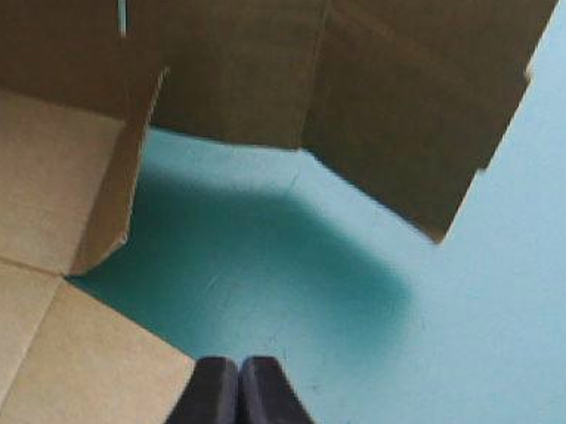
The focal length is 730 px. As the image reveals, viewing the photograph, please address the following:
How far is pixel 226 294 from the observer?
40.3 centimetres

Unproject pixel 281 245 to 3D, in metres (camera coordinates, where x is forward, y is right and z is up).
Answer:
(0.424, -0.001, -0.020)

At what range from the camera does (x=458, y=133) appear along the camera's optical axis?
334mm

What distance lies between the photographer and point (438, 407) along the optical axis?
37.6 cm

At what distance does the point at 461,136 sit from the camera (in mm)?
334

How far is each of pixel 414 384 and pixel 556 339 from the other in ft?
0.276

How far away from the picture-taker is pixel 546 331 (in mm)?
406

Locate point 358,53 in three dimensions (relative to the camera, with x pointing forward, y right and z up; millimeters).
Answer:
(343, 35, 73)

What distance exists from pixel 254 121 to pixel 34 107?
0.434 feet

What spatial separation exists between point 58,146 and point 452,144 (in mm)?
219

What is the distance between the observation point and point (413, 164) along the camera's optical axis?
37.0 centimetres

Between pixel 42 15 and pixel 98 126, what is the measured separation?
0.251 ft

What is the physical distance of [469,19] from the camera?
0.290m

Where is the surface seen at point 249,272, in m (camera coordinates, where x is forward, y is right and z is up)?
(0.412, -0.019, -0.034)

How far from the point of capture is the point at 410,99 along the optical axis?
0.341m

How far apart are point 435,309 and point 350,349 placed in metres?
0.054

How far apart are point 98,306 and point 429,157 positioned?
7.21 inches

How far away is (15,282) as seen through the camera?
37.1 cm
